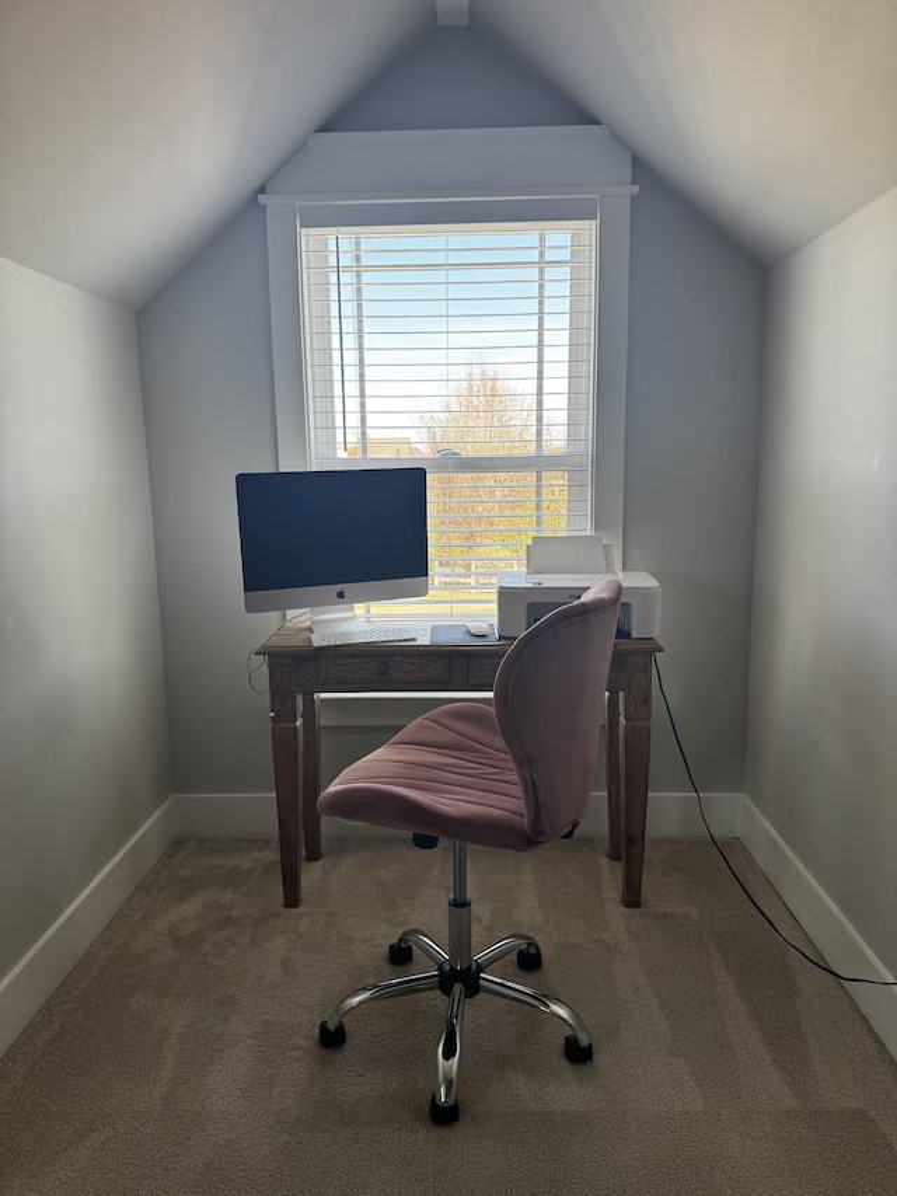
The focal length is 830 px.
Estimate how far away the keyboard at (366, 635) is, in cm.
237.7
